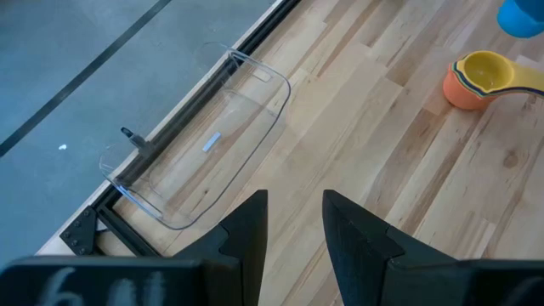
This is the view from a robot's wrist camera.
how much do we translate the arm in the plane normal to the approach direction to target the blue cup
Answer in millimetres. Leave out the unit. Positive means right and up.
308, 103

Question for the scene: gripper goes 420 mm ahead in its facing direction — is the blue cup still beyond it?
No

